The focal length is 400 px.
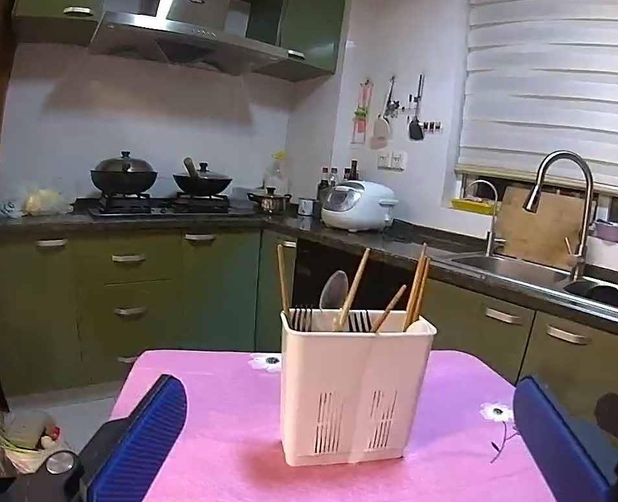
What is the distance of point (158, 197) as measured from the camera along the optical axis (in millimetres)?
2074

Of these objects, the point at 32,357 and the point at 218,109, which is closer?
the point at 32,357

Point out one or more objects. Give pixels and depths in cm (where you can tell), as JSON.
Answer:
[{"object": "pale spoon", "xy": [335, 291]}, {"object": "white utensil holder", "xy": [356, 388], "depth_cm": 36.1}]

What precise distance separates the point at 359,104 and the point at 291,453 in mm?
2078

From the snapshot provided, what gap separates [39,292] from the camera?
1.30m

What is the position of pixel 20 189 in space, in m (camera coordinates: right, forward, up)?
(-1.268, 1.392, 0.276)

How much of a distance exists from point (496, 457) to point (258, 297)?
5.327ft

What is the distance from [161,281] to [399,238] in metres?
1.03

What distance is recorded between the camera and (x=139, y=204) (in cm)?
172.2

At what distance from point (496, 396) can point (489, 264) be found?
0.85 m

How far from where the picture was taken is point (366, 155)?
211.6 centimetres

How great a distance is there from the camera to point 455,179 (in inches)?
69.47

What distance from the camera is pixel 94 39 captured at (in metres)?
1.50

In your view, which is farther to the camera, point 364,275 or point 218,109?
point 218,109

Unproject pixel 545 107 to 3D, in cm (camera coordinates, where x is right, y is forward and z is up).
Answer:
(98.4, 139.5, 62.4)

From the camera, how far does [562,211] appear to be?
1.30m

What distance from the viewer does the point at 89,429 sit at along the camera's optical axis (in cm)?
130.8

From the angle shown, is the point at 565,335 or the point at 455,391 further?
the point at 565,335
